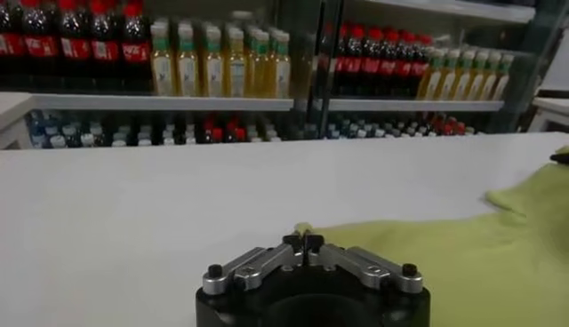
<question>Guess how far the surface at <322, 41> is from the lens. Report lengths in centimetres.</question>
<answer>83.4 cm</answer>
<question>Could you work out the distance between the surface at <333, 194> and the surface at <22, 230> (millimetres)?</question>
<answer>310 mm</answer>
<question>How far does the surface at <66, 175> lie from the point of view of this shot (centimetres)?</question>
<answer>33.4 cm</answer>
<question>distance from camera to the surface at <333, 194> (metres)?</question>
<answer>0.361 m</answer>
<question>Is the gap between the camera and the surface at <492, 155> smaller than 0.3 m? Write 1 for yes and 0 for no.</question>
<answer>0</answer>
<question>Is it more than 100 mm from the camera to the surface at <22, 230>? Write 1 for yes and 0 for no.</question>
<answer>1</answer>
